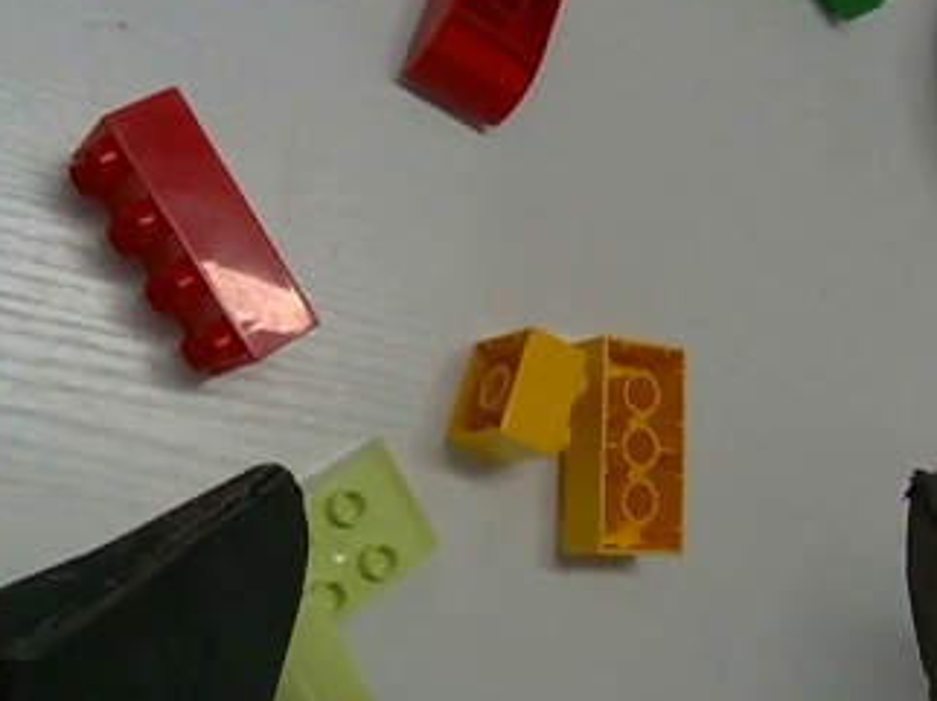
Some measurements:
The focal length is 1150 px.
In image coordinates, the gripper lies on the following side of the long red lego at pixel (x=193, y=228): right.
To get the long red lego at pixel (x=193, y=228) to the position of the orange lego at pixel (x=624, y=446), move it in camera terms 96 millimeters right, 55 millimeters down and 78 millimeters forward.
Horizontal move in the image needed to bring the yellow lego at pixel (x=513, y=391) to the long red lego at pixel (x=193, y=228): left.
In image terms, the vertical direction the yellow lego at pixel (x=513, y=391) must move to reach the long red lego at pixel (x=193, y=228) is up.
